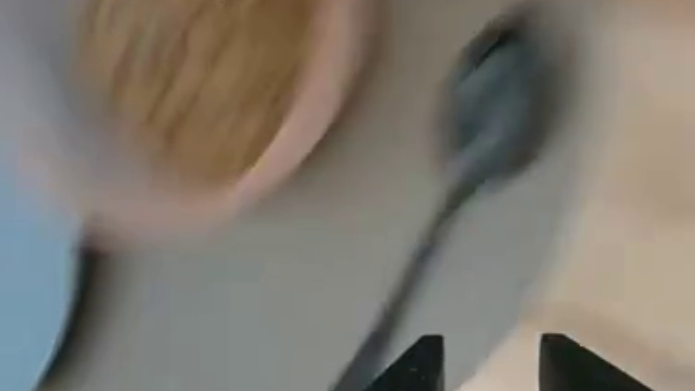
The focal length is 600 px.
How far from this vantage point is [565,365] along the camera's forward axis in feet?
0.280

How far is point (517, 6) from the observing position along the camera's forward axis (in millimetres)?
235

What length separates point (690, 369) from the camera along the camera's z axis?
20.3 centimetres

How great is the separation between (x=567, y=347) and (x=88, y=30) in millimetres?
263

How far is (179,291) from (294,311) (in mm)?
64

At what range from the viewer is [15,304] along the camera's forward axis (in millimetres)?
351

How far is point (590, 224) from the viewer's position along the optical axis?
8.70 inches

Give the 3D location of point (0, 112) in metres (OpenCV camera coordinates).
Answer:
(-0.135, -0.031, 0.268)

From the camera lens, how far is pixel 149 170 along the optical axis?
279 millimetres

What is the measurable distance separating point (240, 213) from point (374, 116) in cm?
7.9

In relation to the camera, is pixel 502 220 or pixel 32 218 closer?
pixel 502 220

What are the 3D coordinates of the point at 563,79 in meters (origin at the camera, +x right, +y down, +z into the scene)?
(0.082, -0.044, 0.226)

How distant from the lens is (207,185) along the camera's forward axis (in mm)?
267

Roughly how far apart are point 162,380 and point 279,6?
19.1 centimetres

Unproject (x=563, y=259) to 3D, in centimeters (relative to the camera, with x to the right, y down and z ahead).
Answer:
(8.4, 2.5, 22.5)

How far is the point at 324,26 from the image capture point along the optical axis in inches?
9.33

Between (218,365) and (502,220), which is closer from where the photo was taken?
(502,220)

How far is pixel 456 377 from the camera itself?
243 mm

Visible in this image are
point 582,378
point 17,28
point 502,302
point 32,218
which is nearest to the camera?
point 582,378

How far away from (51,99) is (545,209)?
21.1cm

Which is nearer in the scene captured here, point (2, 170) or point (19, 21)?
point (19, 21)

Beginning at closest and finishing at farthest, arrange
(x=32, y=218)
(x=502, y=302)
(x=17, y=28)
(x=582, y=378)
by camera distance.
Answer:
(x=582, y=378)
(x=502, y=302)
(x=17, y=28)
(x=32, y=218)

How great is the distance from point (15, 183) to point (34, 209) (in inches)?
0.74
